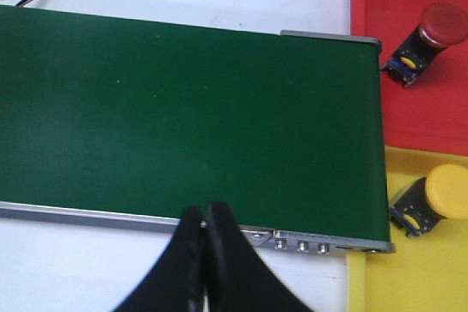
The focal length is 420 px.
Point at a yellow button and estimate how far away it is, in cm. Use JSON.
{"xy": [452, 187], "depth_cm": 28.0}
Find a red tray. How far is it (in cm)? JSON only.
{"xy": [432, 115], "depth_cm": 38.2}
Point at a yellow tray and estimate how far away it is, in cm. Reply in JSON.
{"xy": [416, 291], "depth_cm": 32.7}
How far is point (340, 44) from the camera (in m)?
0.325
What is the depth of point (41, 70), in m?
0.305
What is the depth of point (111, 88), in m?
0.303
